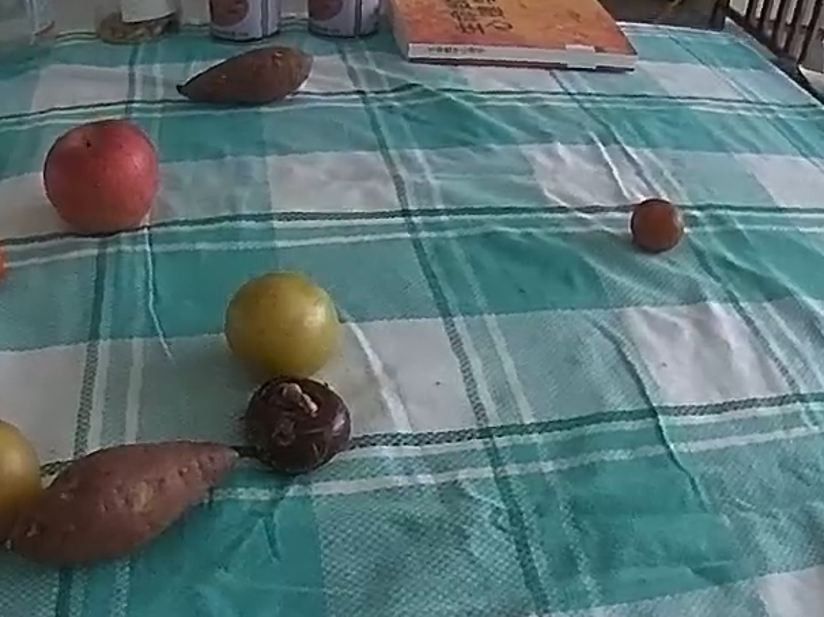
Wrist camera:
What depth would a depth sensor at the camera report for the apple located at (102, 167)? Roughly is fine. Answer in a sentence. It's about 421 millimetres away.
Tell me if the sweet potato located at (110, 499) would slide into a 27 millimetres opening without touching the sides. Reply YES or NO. NO.
